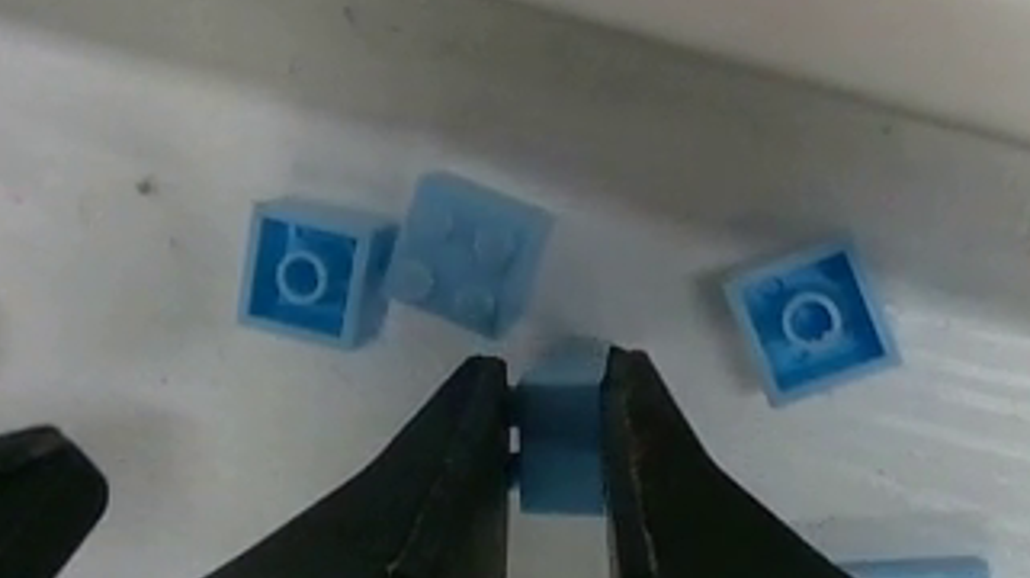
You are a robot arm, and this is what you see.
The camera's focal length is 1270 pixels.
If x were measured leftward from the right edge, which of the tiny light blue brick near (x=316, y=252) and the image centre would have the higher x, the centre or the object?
the object
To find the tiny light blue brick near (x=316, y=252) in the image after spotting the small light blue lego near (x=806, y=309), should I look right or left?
left
